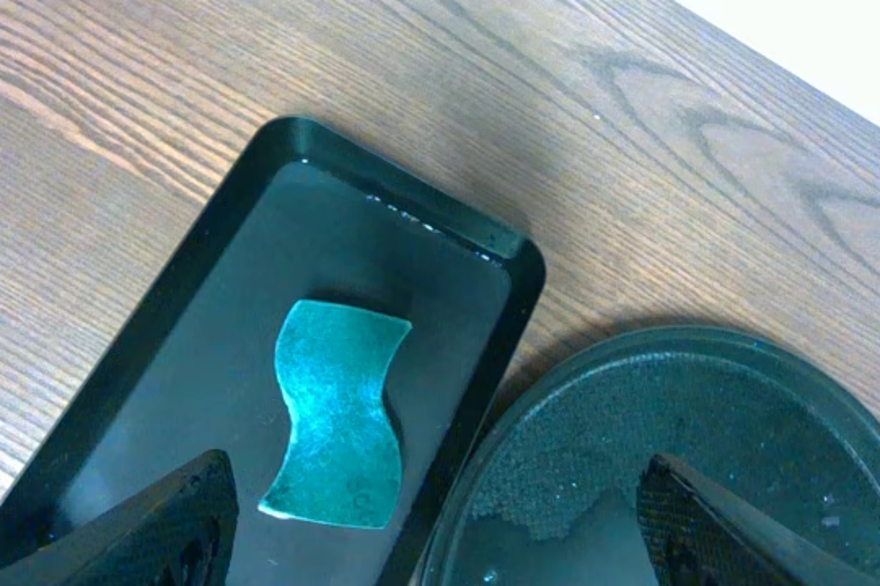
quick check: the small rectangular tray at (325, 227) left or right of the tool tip left
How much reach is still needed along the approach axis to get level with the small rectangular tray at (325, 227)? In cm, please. 24.8 cm
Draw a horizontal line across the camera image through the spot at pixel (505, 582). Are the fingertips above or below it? above
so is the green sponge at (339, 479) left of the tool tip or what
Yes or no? yes
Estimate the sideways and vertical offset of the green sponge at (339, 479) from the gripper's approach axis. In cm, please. 5.1 cm to the left, 13.5 cm down
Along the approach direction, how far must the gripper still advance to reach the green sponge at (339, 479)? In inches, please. 5.2 in
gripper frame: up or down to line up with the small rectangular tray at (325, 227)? down
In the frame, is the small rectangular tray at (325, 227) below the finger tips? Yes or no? no
